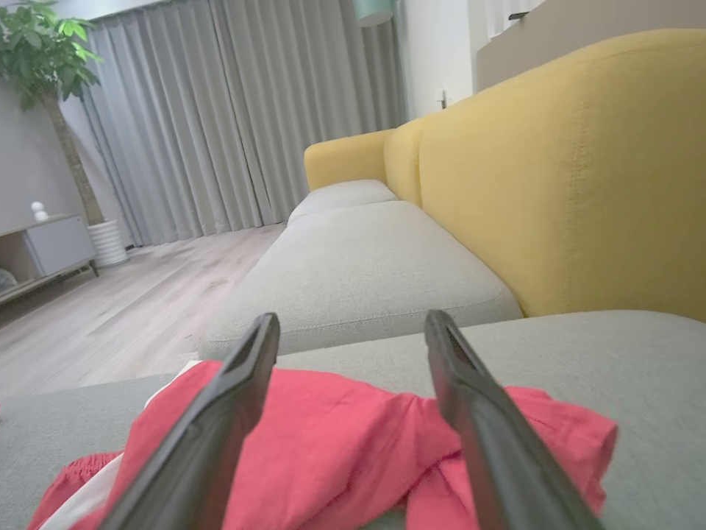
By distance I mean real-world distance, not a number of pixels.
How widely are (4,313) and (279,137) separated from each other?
99.85 inches

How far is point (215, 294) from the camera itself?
185.9 cm

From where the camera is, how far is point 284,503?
0.577 feet

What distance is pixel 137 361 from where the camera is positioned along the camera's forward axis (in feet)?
4.241

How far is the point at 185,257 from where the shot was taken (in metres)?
2.909

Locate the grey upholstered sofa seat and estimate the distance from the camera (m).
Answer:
[686, 412], 0.248 m

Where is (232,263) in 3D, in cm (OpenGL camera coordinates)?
(-82.2, 1.1, -245.7)

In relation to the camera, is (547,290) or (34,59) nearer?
(547,290)

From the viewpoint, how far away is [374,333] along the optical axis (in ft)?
1.871

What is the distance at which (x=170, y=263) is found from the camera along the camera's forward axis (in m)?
2.775

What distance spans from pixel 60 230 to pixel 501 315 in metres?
2.942

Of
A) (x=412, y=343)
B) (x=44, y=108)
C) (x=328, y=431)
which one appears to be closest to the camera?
(x=328, y=431)

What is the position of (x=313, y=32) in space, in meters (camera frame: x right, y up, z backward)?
(-0.346, 2.034, -3.305)

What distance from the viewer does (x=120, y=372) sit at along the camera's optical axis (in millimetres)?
1223

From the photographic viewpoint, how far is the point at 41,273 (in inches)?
88.19

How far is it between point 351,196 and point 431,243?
1.174m

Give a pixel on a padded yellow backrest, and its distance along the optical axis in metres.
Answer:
(583, 169), 0.481 metres

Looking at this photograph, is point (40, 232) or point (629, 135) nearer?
point (629, 135)

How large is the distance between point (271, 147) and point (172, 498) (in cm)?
375.9
